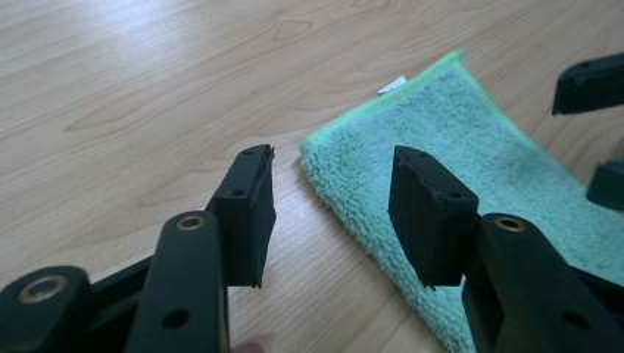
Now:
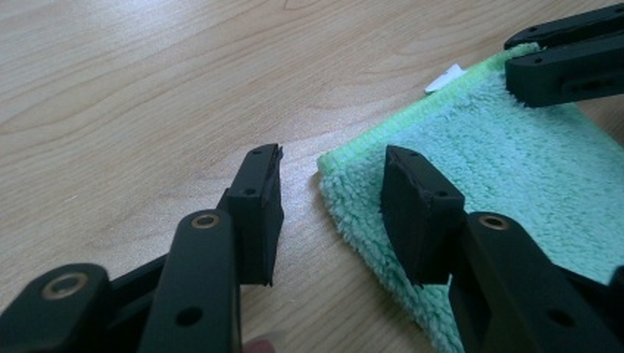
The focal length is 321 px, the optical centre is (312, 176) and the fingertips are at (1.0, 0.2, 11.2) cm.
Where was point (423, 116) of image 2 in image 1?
[373, 111]
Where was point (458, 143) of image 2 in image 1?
[401, 132]
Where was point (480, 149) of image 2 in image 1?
[417, 137]
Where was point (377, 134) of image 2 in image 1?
[339, 122]
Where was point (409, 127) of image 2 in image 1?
[363, 117]
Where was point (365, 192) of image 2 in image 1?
[332, 162]
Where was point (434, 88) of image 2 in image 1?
[385, 90]
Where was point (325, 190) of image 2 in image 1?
[305, 165]
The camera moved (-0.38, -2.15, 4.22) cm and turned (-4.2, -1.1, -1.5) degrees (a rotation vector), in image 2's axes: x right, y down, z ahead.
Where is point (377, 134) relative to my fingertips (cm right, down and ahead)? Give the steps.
In image 1: (339, 122)
Lens distortion: small
With the camera's turn undone = (339, 122) rotated by (4.2, 1.1, 1.5) degrees = (347, 98)
Parallax in y = 98 - 134 = -36 px
Pixels from centre = 98 - 176 = -78 px
Depth = (focal length * move down - pixels from centre * move ahead) / parallax = (321 * (-2.15) - (-78) * 4.22) / (-36) = (-690.15 - (-329.16)) / (-36) = -360.99 / (-36) = 10.0 cm
Right of the camera = (x - centre x) * depth / focal length = (377 - 312) * 10.0 / 321 = 2.0 cm
Down from the camera = (y - centre y) * depth / focal length = (134 - 176) * 10.0 / 321 = -1.3 cm
From the fingertips = (right, down, depth) - fingertips = (2.0, -1.3, 10.0) - (1.0, 0.2, 11.2) = (1.0, -1.5, -1.2) cm
Between the fingers? maybe
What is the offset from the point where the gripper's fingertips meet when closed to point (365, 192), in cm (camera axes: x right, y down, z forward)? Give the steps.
In image 1: (332, 162)
Lens distortion: small
With the camera's turn undone = (332, 162) rotated by (4.2, 1.1, 1.5) degrees = (339, 139)
Parallax in y = 139 - 192 = -53 px
Pixels from centre = 139 - 176 = -37 px
Depth = (focal length * move down - pixels from centre * move ahead) / parallax = (321 * (-2.15) - (-37) * 4.22) / (-53) = (-690.15 - (-156.14)) / (-53) = -534.01 / (-53) = 10.1 cm
Right of the camera = (x - centre x) * depth / focal length = (365 - 312) * 10.1 / 321 = 1.7 cm
Down from the camera = (y - centre y) * depth / focal length = (192 - 176) * 10.1 / 321 = 0.5 cm
From the fingertips = (right, down, depth) - fingertips = (1.7, 0.5, 10.1) - (1.0, 0.2, 11.2) = (0.7, 0.3, -1.1) cm
Between the fingers? yes
